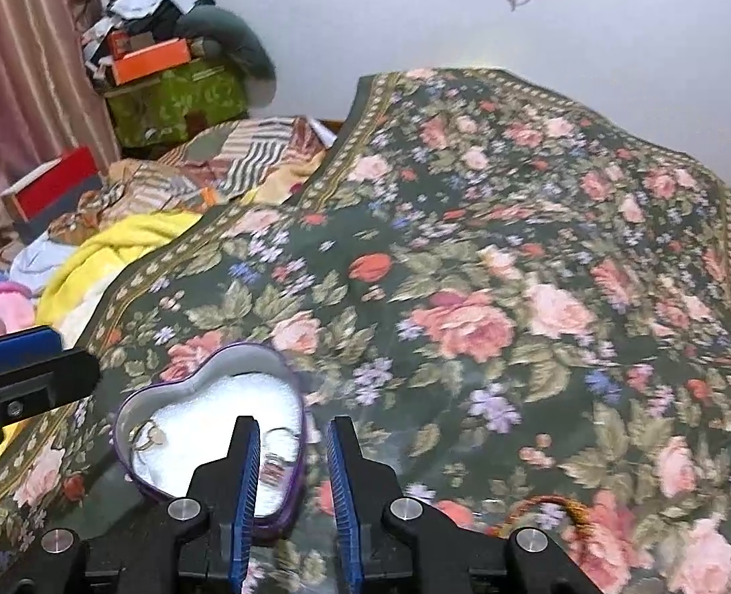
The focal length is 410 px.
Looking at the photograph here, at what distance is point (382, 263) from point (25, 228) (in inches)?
43.14

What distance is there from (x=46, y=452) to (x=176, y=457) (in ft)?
0.458

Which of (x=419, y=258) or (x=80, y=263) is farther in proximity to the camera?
(x=80, y=263)

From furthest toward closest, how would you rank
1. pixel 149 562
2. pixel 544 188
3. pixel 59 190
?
pixel 59 190, pixel 544 188, pixel 149 562

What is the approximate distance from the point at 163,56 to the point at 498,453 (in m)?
1.552

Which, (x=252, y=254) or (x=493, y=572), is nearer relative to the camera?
(x=493, y=572)

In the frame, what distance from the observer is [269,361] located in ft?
0.714

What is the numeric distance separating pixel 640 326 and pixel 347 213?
28.1 cm

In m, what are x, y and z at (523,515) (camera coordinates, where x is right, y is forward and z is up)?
(0.089, 0.186, -0.111)

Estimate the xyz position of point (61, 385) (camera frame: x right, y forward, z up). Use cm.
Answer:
(-10.0, 10.9, -2.9)

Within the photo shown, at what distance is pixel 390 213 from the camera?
501 mm

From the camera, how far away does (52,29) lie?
1079 millimetres

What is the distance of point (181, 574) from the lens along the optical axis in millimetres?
54

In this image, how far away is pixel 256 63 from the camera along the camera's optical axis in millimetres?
1451

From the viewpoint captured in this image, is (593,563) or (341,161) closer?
(593,563)

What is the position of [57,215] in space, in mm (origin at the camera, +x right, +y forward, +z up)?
(-824, 887, 245)

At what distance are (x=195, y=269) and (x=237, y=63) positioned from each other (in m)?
1.537

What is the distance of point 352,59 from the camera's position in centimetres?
141.2

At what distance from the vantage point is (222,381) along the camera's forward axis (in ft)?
0.721

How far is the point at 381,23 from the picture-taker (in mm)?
1274

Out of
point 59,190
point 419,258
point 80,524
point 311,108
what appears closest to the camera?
point 80,524

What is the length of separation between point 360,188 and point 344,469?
18.30 inches

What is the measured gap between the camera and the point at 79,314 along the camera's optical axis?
0.316 metres
